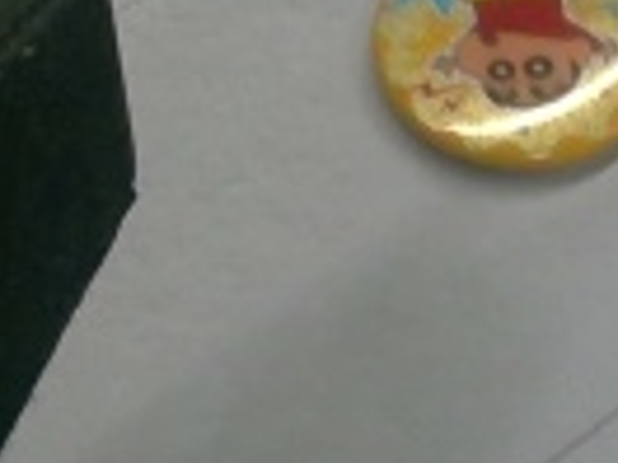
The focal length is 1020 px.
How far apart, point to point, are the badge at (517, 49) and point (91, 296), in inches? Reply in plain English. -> Around 2.7 in.
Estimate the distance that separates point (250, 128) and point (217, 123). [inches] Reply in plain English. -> approx 0.2 in
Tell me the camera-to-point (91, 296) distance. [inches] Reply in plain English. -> Close to 5.7 in.
